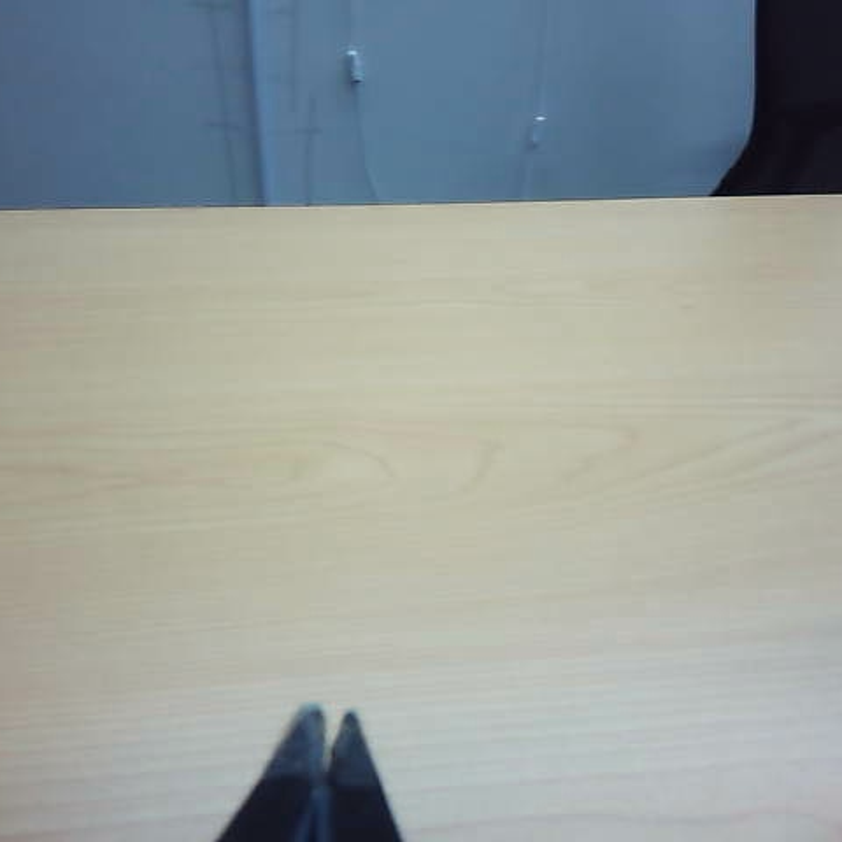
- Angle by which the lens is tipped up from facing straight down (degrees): 57 degrees
